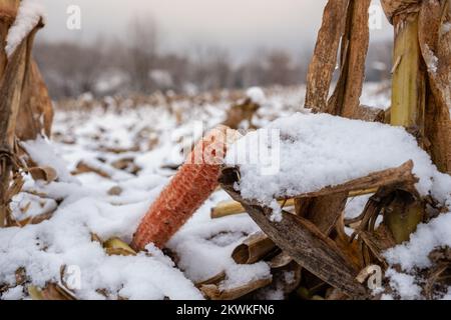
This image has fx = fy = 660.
the curled dry leaf located at (x=233, y=291) distance to camera - 61.5 centimetres
the red corn cob distance from lens - 62.0 centimetres
camera range to the surface at (x=362, y=165) - 52.8 centimetres
range to the surface at (x=331, y=143) - 55.5 centimetres
measured depth of the surface at (x=334, y=35) - 58.0 centimetres
